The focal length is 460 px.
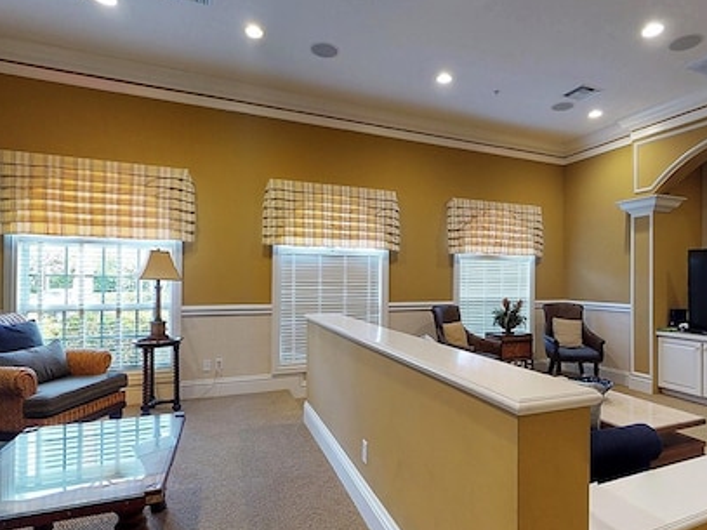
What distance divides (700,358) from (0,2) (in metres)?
6.76

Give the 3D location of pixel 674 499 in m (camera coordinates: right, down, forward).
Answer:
(1.14, 0.83, 1.48)

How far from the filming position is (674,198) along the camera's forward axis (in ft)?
15.9

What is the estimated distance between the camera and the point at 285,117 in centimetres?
513

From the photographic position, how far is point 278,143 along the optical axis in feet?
16.7

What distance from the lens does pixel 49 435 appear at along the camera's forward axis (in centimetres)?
260

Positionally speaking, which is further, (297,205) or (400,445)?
(297,205)

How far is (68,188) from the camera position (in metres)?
4.46

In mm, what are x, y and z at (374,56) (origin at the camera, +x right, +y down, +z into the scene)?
(211, -1840, 4126)

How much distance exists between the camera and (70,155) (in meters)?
4.55

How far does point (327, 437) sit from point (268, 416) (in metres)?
1.14

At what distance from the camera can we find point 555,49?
3790mm

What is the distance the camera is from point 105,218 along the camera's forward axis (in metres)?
4.54

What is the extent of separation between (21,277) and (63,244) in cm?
42

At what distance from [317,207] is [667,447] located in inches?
152

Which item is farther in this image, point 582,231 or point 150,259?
point 582,231

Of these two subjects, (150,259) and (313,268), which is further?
(313,268)

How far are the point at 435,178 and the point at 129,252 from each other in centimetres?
346

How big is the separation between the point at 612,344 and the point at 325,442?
405 centimetres

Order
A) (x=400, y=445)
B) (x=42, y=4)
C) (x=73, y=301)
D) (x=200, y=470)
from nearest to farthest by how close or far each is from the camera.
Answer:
1. (x=400, y=445)
2. (x=200, y=470)
3. (x=42, y=4)
4. (x=73, y=301)

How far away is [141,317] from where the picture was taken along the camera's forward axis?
4.77m

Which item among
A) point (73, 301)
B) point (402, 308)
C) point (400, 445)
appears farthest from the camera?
point (402, 308)

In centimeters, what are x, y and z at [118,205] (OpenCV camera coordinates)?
(-213, -54, 458)
